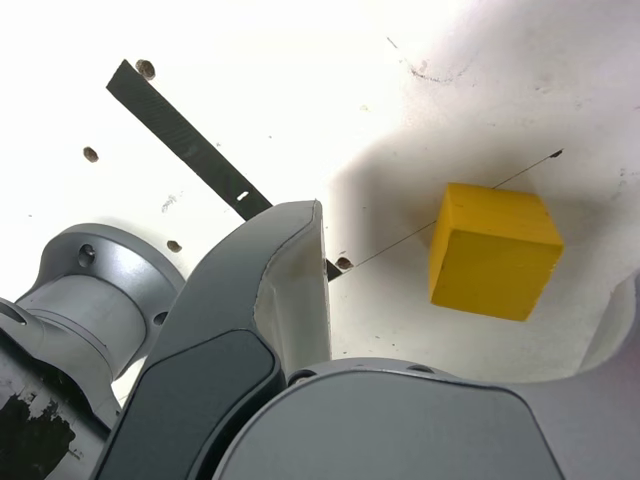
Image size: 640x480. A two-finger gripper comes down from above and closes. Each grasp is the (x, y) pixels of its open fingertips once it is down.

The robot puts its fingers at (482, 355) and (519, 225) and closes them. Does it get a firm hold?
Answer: No

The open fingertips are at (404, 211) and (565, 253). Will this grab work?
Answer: Yes

